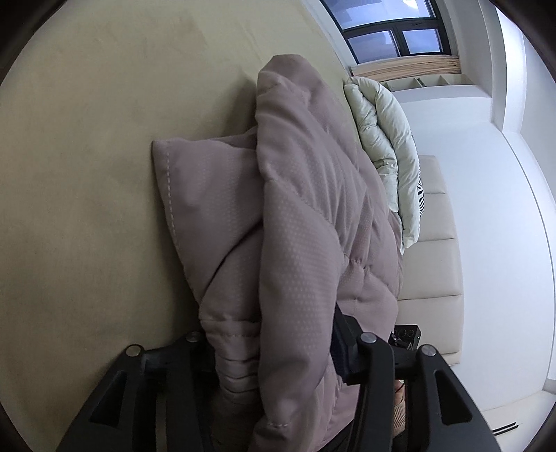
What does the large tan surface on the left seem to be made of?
It seems to be made of fabric, like a bed cover or sheet.
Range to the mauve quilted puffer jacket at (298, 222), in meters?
0.09 m.
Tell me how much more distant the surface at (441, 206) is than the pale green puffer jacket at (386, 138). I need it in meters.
0.51 m.
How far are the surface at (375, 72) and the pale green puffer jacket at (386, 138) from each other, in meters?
2.04 m.
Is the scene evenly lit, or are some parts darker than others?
It is unevenly lit, with the lower part near the gripper darker and the upper right much brighter.
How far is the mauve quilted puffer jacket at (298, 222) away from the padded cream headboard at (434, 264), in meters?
1.61 m.
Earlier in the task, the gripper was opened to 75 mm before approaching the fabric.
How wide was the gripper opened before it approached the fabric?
It was opened to 75 mm.
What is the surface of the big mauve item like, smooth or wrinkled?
It is puffy and wrinkled, with lots of creases and folds.
